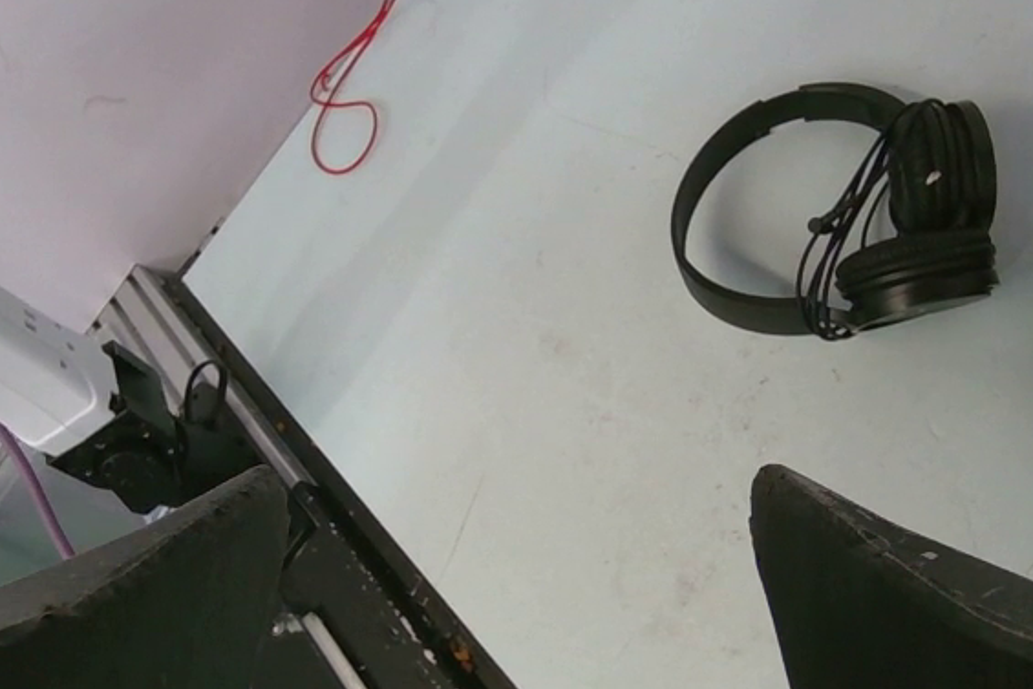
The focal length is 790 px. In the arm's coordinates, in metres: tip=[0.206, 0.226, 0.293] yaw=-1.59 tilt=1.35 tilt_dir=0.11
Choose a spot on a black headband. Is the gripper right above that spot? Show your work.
Black headband: pixel (832, 101)
Where the gripper would land: (821, 636)
Error right in the picture ≈ 0.058 m
Error up in the picture ≈ 0.288 m
Picture right, in the arm's axes = (cos(yaw), sin(yaw)) = (cos(-1.59), sin(-1.59)) = (-0.019, -1.000)
Picture up, in the arm's axes = (-sin(yaw), cos(yaw)) = (1.000, -0.019)
Move = error right × picture right + error up × picture up = 0.058 × (-0.019, -1.000) + 0.288 × (1.000, -0.019) = (0.287, -0.063) m
Goal = tip + move = (0.206, 0.226) + (0.287, -0.063) = (0.493, 0.163) m
Length of the move = √(0.287² + (-0.063)²) = 0.294 m
Lined up (within 0.02 m)? 0.294 ≥ 0.02, so no
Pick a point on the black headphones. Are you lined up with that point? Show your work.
Black headphones: pixel (924, 273)
Where the gripper would land: (821, 636)
Error right in the picture ≈ 0.080 m
Error up in the picture ≈ 0.145 m
Picture right, in the arm's axes = (cos(yaw), sin(yaw)) = (cos(-1.59), sin(-1.59)) = (-0.019, -1.000)
Picture up, in the arm's axes = (-sin(yaw), cos(yaw)) = (1.000, -0.019)
Move = error right × picture right + error up × picture up = 0.080 × (-0.019, -1.000) + 0.145 × (1.000, -0.019) = (0.143, -0.083) m
Goal = tip + move = (0.206, 0.226) + (0.143, -0.083) = (0.349, 0.143) m
Length of the move = √(0.143² + (-0.083)²) = 0.165 m
Lined up (within 0.02 m)? 0.165 ≥ 0.02, so no
